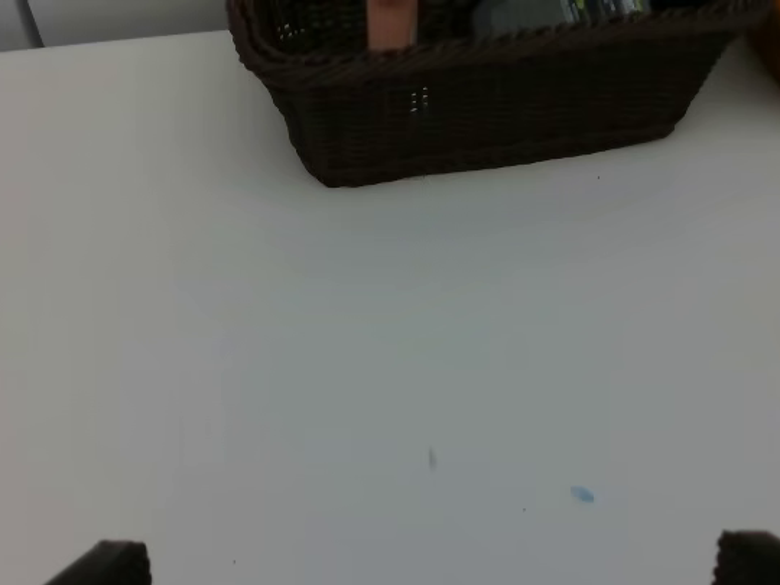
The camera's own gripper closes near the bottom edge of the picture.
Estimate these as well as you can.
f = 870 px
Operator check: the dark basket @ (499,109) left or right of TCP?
right
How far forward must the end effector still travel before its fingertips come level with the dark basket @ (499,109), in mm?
408
